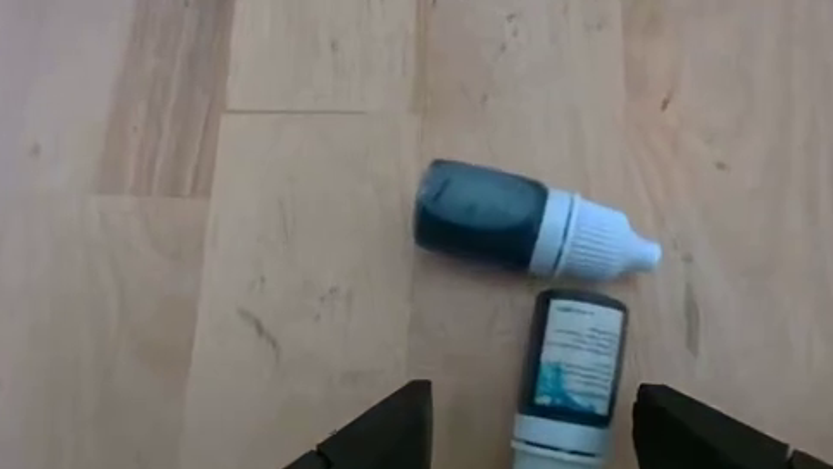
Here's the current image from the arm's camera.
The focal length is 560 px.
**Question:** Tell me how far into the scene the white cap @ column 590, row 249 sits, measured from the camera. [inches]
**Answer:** About 4.3 inches

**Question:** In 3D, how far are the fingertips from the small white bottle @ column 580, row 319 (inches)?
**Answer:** About 0.8 inches

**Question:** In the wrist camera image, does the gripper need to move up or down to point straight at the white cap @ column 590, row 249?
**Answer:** Up

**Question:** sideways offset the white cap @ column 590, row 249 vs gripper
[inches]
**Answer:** 0.5 inches right

